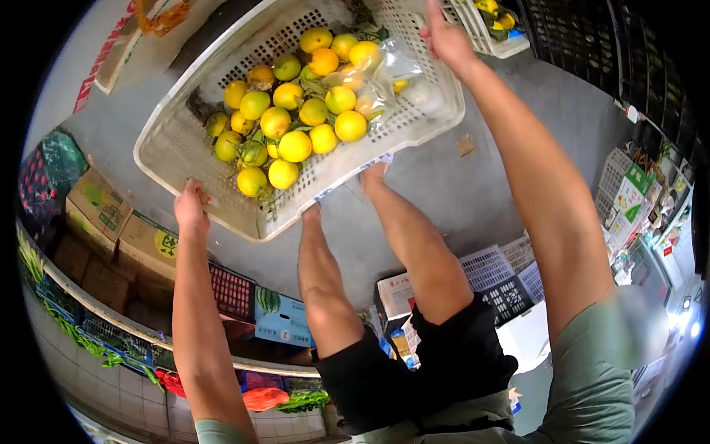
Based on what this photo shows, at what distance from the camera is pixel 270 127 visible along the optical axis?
0.457m

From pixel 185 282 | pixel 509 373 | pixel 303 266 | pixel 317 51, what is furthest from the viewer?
pixel 303 266

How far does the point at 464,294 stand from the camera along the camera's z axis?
375 mm

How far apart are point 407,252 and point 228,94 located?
1.927ft

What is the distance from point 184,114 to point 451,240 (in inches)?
53.31

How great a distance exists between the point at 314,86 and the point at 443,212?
0.841 metres

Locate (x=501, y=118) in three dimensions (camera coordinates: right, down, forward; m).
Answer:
(0.171, -0.130, 0.222)

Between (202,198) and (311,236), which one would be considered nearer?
(202,198)

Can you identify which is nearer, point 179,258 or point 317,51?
point 179,258

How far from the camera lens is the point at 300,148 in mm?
478

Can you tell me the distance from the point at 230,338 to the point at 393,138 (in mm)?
1303

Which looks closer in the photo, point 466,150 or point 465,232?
point 466,150

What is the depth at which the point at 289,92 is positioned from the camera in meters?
0.458

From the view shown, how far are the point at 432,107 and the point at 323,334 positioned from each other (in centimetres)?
56.1

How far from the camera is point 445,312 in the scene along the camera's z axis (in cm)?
37.4

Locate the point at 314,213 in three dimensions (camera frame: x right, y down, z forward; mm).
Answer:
(-161, -32, 749)

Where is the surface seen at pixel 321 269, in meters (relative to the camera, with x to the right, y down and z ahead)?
(-0.104, 0.117, 0.555)

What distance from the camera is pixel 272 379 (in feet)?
2.642

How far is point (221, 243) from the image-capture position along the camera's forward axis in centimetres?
90.0

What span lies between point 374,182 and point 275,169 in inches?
12.93

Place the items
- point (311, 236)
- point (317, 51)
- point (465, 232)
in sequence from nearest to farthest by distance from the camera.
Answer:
point (317, 51) < point (311, 236) < point (465, 232)

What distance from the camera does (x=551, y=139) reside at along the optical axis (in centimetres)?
16.3

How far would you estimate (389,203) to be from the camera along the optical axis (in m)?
0.613
